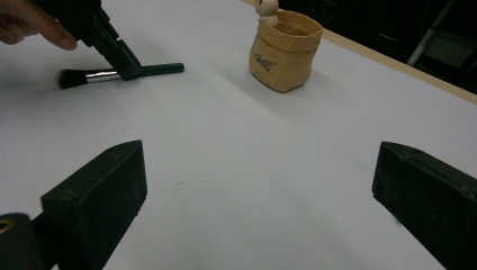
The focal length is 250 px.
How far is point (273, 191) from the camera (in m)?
0.214
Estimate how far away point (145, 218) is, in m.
0.187
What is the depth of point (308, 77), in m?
0.326
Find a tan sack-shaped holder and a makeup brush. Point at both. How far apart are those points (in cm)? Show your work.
Tan sack-shaped holder: at (284, 50), depth ≈ 27.7 cm
Makeup brush: at (73, 78), depth ≈ 29.2 cm
Difference across the image ≈ 25.2 cm
Depth difference = 29.2 - 27.7 = 1.5 cm
Distance = sqrt(difference across the image^2 + depth difference^2) = sqrt(25.2^2 + 1.5^2) = 25.2 cm
